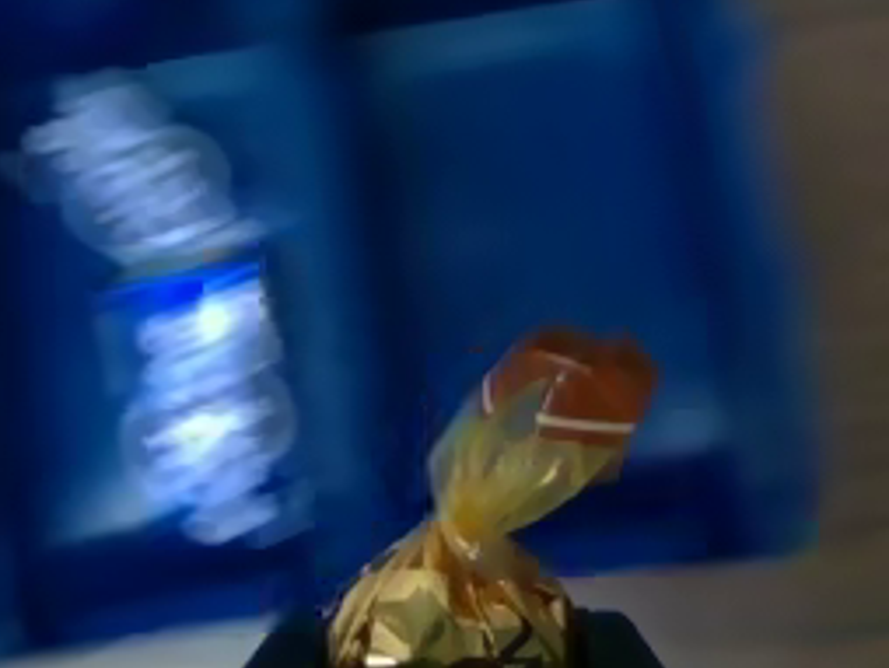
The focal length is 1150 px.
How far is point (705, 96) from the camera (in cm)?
26.1
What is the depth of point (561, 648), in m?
0.084
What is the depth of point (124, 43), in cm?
31.0
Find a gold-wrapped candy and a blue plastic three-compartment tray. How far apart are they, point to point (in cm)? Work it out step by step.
Gold-wrapped candy: at (449, 634), depth ~ 8.1 cm
Blue plastic three-compartment tray: at (449, 43), depth ~ 33.2 cm
Offset in the image plane ~ 9.1 cm
Depth offset = 33.2 - 8.1 = 25.1 cm
Distance = sqrt(offset in the image plane**2 + depth offset**2) = sqrt(9.1**2 + 25.1**2) = 26.7 cm
